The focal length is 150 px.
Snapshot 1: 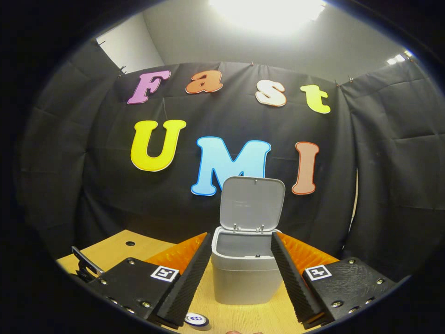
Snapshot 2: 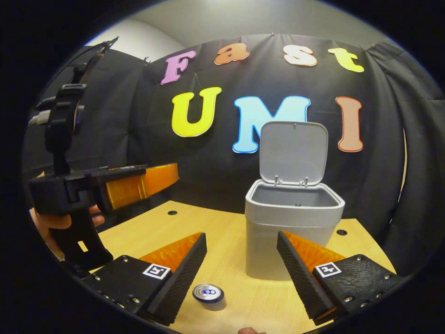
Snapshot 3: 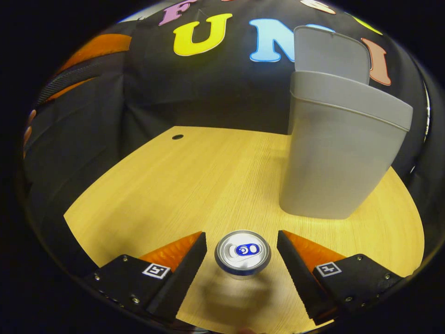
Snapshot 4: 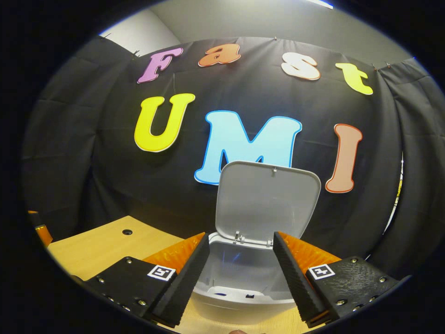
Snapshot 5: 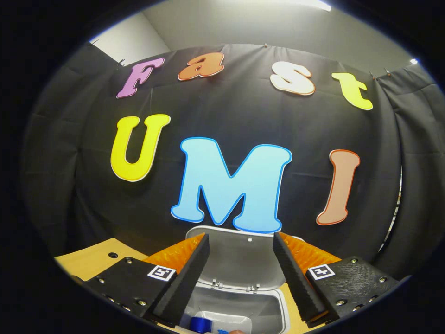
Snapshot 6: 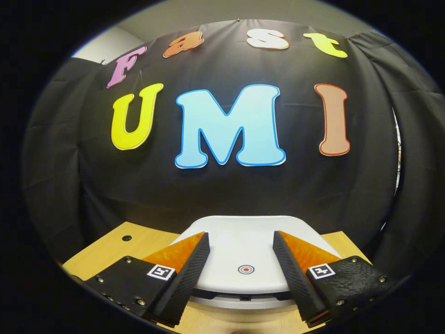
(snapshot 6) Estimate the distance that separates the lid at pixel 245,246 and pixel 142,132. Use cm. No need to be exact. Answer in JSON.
{"result_cm": 54}

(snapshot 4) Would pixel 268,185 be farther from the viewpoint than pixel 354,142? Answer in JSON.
{"result": false}

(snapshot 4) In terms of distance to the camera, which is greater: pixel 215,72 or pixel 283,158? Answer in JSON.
{"result": "pixel 215,72"}

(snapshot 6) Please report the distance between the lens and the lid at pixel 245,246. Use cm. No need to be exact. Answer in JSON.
{"result_cm": 16}

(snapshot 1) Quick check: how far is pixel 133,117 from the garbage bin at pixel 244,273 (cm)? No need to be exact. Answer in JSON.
{"result_cm": 95}

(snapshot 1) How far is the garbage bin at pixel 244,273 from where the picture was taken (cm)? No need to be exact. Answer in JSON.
{"result_cm": 23}

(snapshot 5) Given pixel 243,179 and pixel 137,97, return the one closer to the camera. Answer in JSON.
{"result": "pixel 243,179"}

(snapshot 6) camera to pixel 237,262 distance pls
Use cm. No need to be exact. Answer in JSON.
{"result_cm": 12}

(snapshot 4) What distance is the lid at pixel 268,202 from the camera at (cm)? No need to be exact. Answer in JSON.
{"result_cm": 25}

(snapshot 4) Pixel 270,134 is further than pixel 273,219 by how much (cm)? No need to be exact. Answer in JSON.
{"result_cm": 20}

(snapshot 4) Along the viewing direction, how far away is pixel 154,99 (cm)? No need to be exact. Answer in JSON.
{"result_cm": 59}

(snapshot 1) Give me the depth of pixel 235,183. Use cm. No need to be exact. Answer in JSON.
{"result_cm": 42}

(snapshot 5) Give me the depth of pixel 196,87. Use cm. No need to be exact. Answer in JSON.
{"result_cm": 49}

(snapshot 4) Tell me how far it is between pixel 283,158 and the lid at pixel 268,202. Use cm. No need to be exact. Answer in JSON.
{"result_cm": 24}

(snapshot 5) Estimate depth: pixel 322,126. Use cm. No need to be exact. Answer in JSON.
{"result_cm": 39}

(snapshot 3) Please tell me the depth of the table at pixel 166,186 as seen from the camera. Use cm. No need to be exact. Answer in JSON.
{"result_cm": 36}

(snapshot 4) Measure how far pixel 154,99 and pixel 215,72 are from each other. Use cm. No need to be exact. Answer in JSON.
{"result_cm": 32}

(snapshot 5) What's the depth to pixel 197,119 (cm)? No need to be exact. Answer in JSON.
{"result_cm": 47}

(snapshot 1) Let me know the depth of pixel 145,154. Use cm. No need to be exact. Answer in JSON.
{"result_cm": 68}

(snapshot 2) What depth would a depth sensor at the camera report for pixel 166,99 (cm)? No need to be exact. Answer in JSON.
{"result_cm": 79}

